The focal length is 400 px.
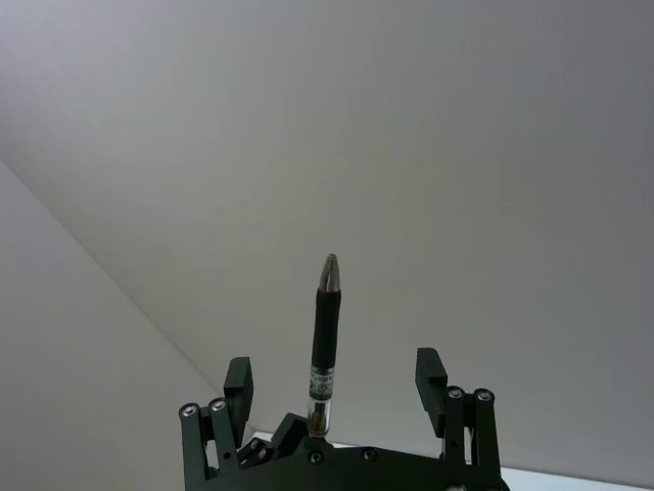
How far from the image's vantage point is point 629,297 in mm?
292

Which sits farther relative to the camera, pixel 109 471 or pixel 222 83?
pixel 109 471

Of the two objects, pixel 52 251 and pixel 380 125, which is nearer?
pixel 380 125

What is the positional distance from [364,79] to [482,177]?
10.9 cm

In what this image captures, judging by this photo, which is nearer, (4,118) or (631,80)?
(631,80)

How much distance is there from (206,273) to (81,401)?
26.3 cm

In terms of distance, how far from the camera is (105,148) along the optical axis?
0.46 meters

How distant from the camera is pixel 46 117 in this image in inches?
18.73

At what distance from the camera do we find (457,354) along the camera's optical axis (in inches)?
16.21

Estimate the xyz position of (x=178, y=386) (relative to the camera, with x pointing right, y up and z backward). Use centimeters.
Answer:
(-24.6, -22.9, -65.1)

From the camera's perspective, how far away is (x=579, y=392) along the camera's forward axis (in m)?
0.38

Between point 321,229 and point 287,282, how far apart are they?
0.10 metres

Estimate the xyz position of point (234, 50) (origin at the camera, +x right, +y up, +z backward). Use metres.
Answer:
(-0.076, 0.156, -0.320)

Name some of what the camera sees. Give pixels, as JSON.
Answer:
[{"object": "pen", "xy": [324, 327]}]

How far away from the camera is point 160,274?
576 mm

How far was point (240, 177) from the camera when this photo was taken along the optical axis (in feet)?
1.30

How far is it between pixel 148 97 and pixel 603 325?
0.45 m

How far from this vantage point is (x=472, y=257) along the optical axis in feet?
1.09
